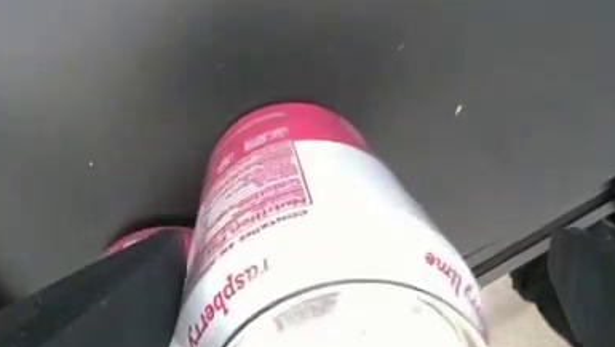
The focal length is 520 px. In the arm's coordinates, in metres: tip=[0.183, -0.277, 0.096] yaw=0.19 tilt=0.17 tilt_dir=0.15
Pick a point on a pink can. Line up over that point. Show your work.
Pink can: at (315, 303)
Going straight down, the gripper lands at: (366, 252)
Gap right in the picture ~ -0.015 m
Gap up in the picture ~ 0.003 m
Picture right, in the arm's axes = (cos(yaw), sin(yaw)) = (cos(0.19), sin(0.19)) = (0.982, 0.189)
Picture up, in the arm's axes = (-sin(yaw), cos(yaw)) = (-0.189, 0.982)
Move = gap right * picture right + gap up * picture up = -0.015 * (0.982, 0.189) + 0.003 * (-0.189, 0.982) = (-0.015, 0.000) m
New position = tip + move = (0.183, -0.277) + (-0.015, 0.000) = (0.168, -0.277) m
Length of the move = sqrt((-0.015)**2 + 0.000**2) = 0.015 m
Lined up to begin with (within 0.02 m)? 0.015 < 0.02, so yes
